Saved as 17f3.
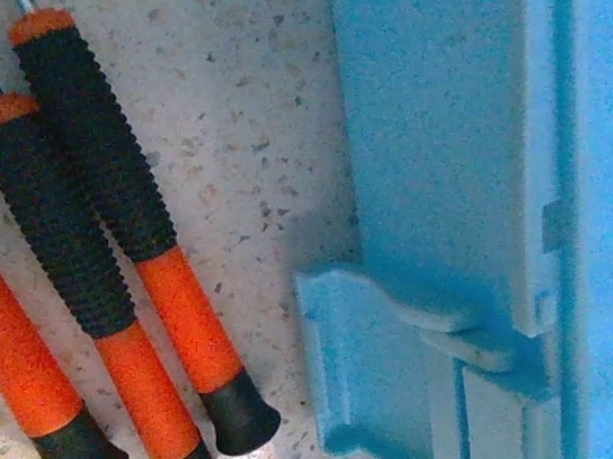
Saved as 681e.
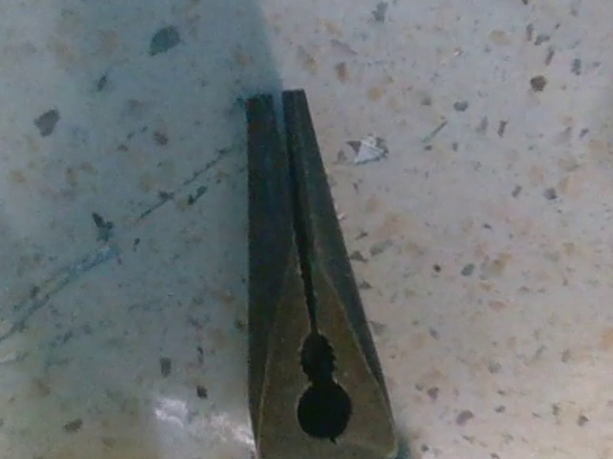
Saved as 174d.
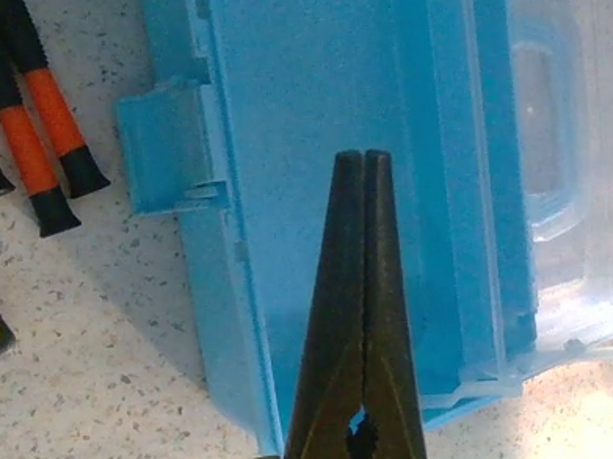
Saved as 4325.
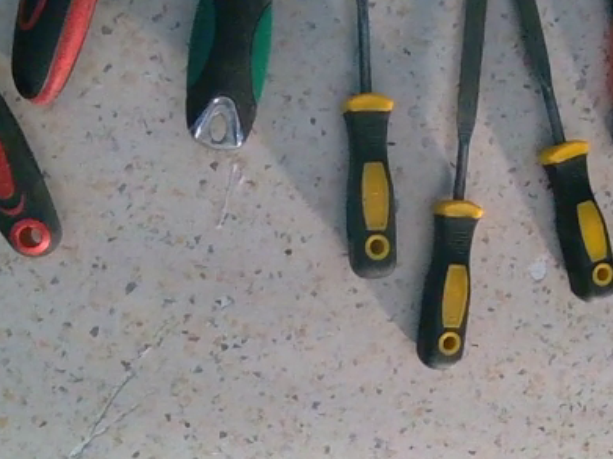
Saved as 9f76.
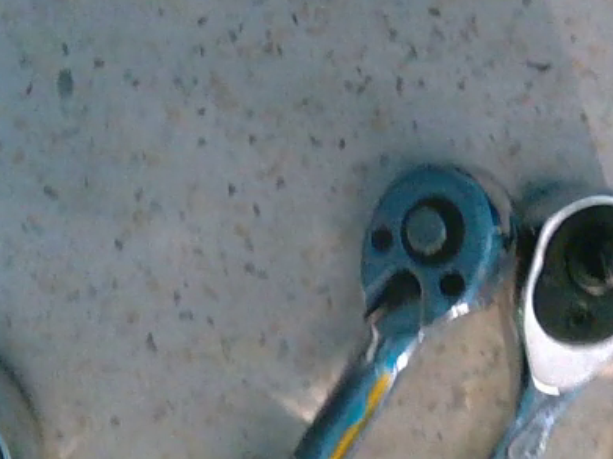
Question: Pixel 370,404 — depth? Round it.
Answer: 12cm

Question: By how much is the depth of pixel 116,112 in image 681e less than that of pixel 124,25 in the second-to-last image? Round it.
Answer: 12cm

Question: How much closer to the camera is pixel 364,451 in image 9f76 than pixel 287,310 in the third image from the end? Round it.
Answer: 16cm

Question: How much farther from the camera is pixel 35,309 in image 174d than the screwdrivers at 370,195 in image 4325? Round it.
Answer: 4cm

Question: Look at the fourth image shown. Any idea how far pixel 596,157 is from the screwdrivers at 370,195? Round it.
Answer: 10cm

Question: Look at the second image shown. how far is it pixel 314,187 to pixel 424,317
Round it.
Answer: 3cm

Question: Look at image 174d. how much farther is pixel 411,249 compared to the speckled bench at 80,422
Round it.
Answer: 9cm

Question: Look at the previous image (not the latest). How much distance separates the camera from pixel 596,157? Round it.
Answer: 23cm

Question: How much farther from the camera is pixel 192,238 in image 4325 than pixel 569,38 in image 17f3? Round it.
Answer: 13cm

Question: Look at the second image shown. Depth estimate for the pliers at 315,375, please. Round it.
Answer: 9cm

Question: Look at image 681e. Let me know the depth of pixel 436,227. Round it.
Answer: 10cm

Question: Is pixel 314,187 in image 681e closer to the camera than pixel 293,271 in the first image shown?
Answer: yes

